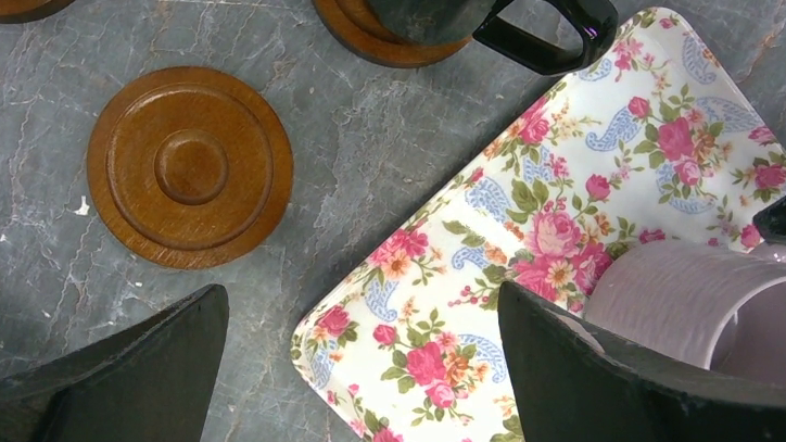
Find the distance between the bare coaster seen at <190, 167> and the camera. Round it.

Around 26 cm.

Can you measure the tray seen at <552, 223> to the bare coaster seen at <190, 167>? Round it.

Approximately 21 cm.

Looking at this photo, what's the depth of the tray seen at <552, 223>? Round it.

28 cm, roughly.

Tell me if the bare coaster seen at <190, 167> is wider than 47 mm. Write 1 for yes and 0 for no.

1

